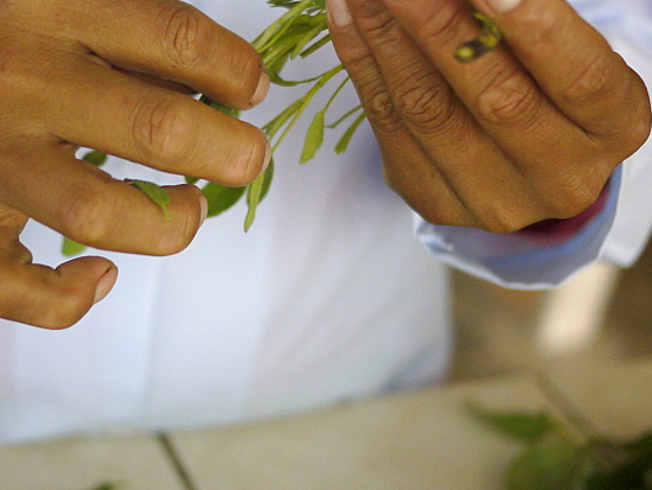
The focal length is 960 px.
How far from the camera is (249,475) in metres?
0.69

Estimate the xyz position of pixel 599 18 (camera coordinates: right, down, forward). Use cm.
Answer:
(20, -17, 72)

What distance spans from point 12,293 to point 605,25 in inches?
20.5

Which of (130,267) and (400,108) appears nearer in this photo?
(400,108)

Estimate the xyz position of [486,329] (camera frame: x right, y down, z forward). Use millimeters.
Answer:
(371, 194, 2275)

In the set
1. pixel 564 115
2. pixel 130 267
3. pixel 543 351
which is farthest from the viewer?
pixel 543 351

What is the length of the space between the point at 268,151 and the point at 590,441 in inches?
18.1

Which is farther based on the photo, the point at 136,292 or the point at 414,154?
the point at 136,292

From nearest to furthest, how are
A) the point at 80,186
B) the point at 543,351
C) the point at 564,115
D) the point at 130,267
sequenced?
1. the point at 80,186
2. the point at 564,115
3. the point at 130,267
4. the point at 543,351

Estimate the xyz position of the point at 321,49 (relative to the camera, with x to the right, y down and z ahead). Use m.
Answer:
(0.00, -0.10, 0.47)

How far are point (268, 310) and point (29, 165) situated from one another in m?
0.38

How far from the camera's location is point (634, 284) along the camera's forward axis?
2.46 m

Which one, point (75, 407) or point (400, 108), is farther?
point (75, 407)

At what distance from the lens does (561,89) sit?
15.2 inches

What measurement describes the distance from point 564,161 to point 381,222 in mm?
331

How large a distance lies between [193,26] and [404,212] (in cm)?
42

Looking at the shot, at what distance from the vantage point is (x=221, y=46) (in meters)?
0.38

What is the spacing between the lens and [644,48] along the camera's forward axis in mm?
723

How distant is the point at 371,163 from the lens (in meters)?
0.71

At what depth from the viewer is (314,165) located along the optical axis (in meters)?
0.67

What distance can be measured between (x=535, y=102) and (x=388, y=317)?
44 centimetres

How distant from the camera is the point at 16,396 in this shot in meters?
0.69

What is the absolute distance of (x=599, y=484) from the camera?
2.26 feet
